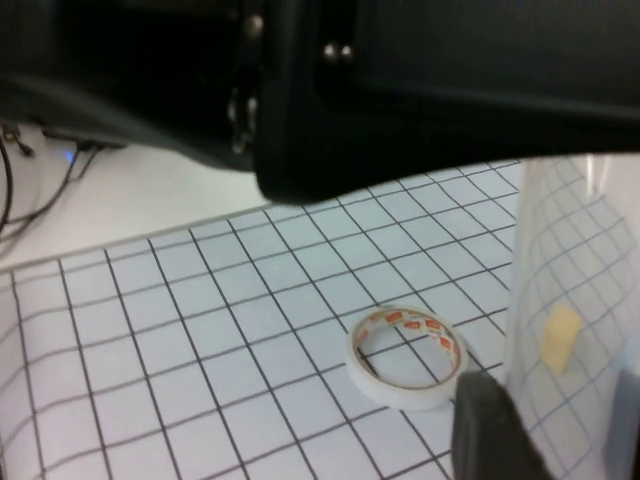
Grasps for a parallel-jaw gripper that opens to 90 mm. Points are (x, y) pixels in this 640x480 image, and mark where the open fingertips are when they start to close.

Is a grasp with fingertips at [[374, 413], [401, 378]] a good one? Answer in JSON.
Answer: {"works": true}

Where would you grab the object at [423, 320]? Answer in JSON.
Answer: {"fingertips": [[333, 340], [372, 349]]}

